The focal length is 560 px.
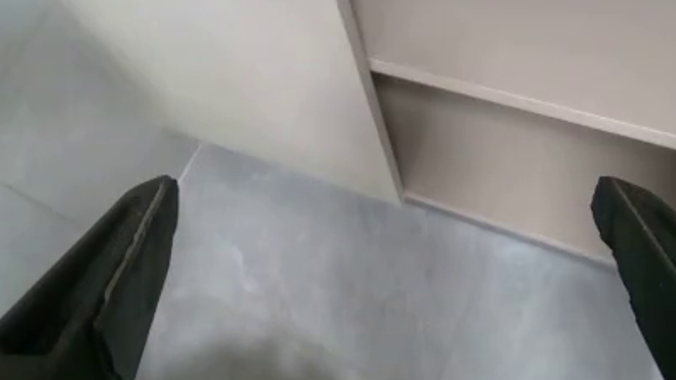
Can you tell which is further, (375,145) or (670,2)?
(375,145)

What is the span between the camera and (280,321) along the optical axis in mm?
884

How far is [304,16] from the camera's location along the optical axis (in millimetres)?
447

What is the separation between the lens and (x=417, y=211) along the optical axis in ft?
2.869

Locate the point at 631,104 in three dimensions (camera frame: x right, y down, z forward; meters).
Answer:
(0.228, -0.067, 0.427)

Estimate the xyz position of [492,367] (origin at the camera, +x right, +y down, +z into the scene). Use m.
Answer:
(0.219, 0.252, 0.775)

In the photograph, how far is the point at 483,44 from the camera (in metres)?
0.469

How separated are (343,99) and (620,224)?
0.452m

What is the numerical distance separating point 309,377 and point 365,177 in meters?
0.332

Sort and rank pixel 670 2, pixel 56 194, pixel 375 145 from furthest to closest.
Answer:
pixel 56 194
pixel 375 145
pixel 670 2

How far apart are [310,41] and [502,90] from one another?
16.6cm

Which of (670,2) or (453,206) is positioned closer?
(670,2)

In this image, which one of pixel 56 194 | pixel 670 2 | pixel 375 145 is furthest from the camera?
pixel 56 194

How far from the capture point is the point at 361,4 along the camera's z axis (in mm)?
514

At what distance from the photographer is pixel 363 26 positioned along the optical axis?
1.657 feet

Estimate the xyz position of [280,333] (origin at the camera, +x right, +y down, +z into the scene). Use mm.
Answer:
(-91, 229, 878)

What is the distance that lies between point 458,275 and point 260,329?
0.327m

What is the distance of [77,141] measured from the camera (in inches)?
32.10

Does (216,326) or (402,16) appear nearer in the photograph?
(402,16)

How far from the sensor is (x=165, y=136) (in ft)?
3.179

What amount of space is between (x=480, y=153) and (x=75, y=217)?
0.615 m

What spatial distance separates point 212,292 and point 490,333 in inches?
17.96

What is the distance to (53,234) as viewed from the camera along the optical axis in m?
0.833
